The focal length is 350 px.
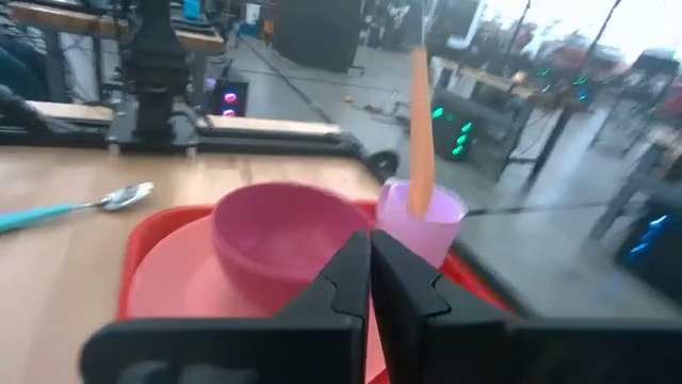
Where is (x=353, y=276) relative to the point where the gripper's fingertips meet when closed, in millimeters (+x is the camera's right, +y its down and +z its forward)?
(-8, 0, -37)

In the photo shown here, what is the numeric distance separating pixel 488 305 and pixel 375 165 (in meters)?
0.596

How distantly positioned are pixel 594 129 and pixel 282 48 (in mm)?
4063

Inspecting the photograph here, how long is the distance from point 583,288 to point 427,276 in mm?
2538

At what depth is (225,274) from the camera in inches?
11.17

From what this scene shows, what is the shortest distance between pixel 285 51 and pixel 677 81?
439.9 cm

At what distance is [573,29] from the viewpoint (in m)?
3.258

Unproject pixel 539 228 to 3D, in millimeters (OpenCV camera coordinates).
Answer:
(1541, 304, 2641)

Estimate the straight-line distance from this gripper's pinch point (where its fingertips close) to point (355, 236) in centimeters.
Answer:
1.4

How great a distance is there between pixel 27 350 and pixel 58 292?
0.182 feet

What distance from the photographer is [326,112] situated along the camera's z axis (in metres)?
3.903

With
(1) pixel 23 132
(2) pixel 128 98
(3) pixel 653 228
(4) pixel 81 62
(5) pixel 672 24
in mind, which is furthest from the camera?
(5) pixel 672 24

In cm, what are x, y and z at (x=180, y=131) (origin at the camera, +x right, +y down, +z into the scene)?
(-26.7, -9.6, 57.0)

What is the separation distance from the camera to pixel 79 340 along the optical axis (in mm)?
260

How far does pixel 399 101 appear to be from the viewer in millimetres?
4626

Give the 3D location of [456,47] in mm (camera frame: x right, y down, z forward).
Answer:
(1316, -1612, 3880)

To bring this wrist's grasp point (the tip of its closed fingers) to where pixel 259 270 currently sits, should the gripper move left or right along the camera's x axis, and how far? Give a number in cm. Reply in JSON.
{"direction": "left", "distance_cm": 6.9}

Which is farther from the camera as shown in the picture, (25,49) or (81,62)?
(81,62)

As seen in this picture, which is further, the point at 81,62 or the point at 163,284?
the point at 81,62

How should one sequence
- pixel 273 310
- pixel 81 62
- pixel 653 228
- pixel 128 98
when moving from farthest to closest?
pixel 81 62, pixel 653 228, pixel 128 98, pixel 273 310

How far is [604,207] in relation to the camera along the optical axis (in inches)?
129.41

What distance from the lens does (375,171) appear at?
645mm

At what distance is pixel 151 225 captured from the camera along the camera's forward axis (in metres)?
0.362

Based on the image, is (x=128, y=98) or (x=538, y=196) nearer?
(x=128, y=98)

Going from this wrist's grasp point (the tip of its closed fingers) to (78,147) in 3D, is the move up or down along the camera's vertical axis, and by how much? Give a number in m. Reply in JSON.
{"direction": "up", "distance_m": 0.081}

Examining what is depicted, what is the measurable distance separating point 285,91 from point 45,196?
13.350ft

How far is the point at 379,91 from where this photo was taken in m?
4.995
